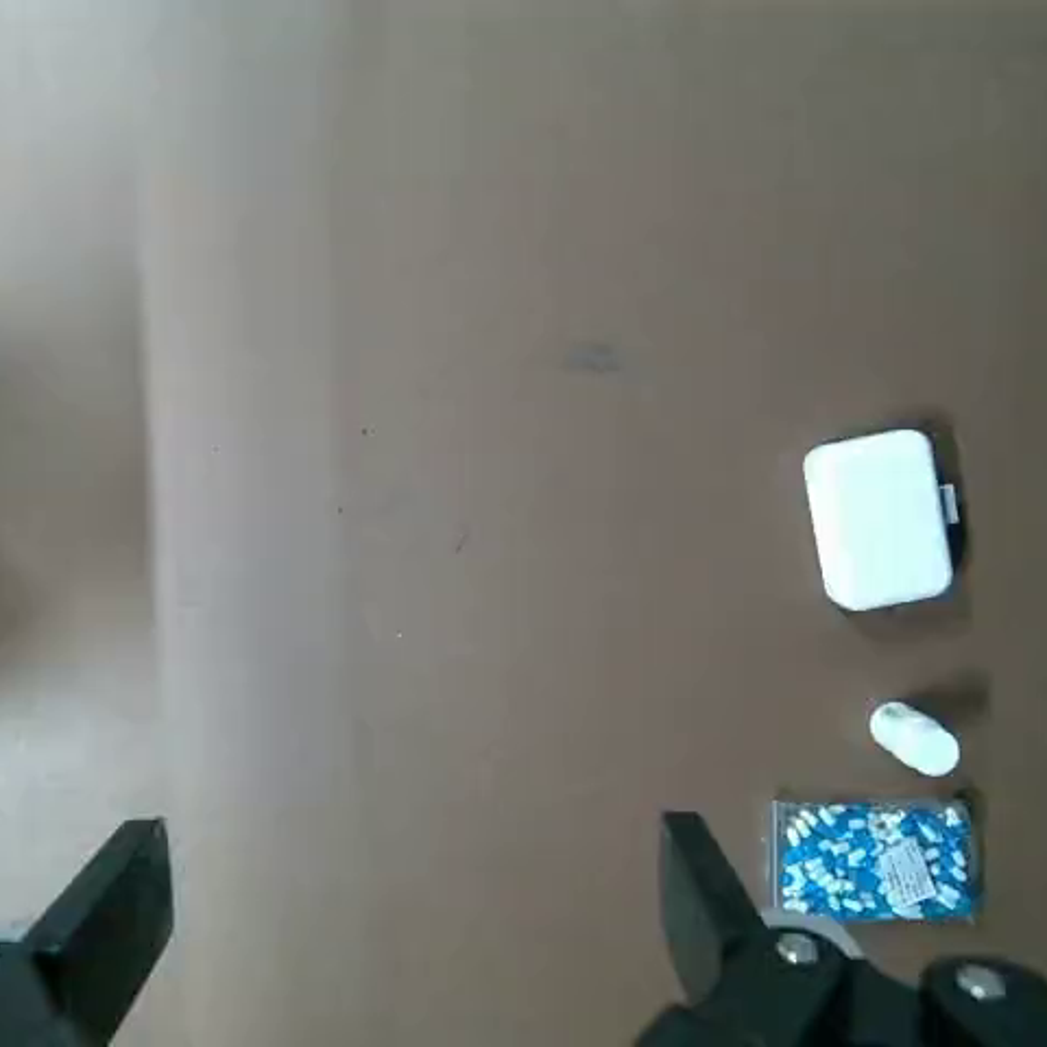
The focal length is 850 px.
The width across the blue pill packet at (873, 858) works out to 3 inches.
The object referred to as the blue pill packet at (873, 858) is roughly 6 inches long.
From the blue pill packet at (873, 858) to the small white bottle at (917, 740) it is 4 inches.
